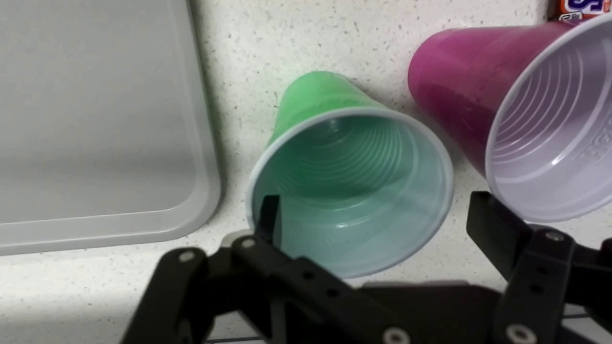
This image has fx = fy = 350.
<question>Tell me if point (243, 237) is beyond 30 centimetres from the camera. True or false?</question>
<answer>False</answer>
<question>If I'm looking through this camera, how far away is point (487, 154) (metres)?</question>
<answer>Depth: 0.134 metres.</answer>
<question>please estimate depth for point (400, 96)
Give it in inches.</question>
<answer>Close to 10.1 inches.</answer>
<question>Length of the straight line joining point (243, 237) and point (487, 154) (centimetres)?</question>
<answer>Best guess: 9.6 centimetres.</answer>
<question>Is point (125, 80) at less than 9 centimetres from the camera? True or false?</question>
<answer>False</answer>
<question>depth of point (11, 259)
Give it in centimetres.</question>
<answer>Point (11, 259) sits about 29.6 centimetres away.</answer>
